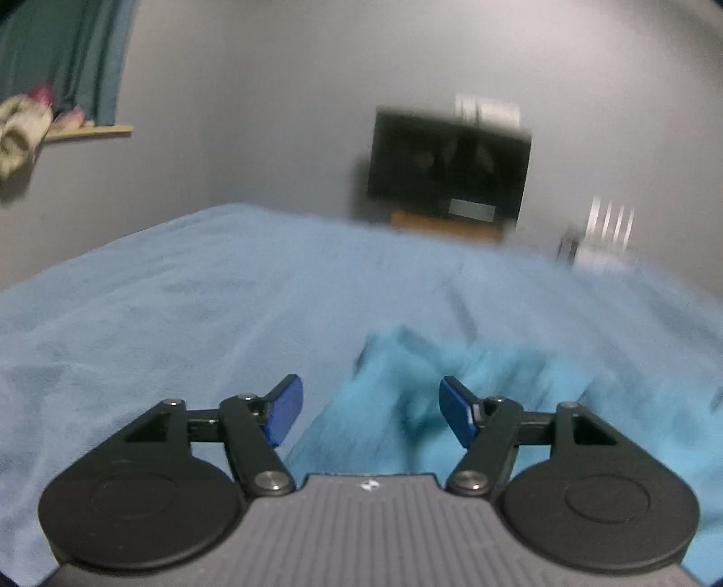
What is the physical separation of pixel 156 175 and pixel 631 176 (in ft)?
8.677

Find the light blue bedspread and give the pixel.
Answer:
(181, 307)

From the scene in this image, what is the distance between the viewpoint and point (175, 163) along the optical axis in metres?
1.627

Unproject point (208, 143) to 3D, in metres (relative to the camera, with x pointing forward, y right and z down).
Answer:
(1.834, -1.043, -1.029)

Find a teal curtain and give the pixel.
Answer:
(68, 59)

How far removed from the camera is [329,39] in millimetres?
1510

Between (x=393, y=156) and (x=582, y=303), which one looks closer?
(x=582, y=303)

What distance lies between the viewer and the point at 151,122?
4.421ft

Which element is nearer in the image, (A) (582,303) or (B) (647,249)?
(A) (582,303)

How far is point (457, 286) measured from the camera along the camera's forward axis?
594 mm

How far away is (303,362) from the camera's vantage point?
334 millimetres

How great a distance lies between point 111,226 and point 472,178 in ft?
5.974

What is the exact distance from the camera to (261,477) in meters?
0.061

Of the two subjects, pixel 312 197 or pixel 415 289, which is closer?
pixel 415 289

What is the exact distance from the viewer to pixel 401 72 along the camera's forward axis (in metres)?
1.506

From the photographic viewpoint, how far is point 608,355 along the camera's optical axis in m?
0.427

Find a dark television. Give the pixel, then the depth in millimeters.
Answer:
(450, 163), 1470 millimeters

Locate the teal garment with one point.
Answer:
(434, 398)

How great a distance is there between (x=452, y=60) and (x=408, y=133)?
0.554 meters

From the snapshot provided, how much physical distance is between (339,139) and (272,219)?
43.30 inches

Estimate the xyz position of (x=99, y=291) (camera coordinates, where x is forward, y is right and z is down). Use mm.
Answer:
(384, -404, -15)
